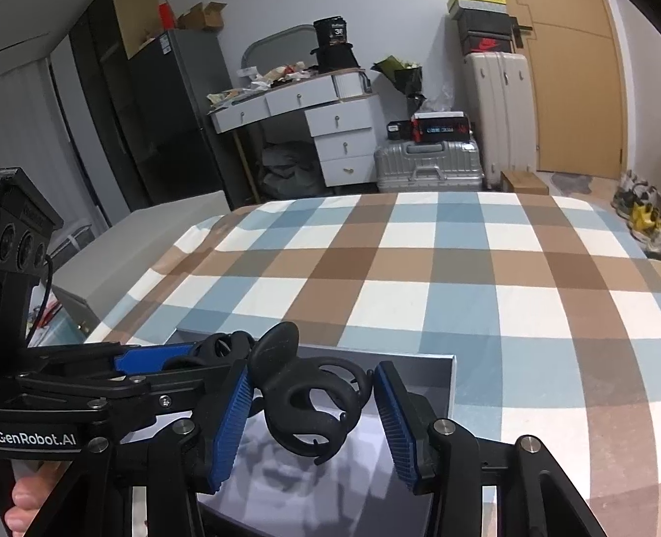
1. Say how far point 122,157 is from point 358,531. (Unit: inches)
Roughly 111.7 inches
2. Under 21 inches from the camera, point 431,165? Yes or no?
No
3. Can you measure point 431,165 to point 377,319 in inches?
Roughly 44.1 inches
4. distance from camera to point 358,531 in inches?
Roughly 4.3 inches
5. I need to know if point 317,46 is closer than 40 inches to the camera. Yes or no?
No
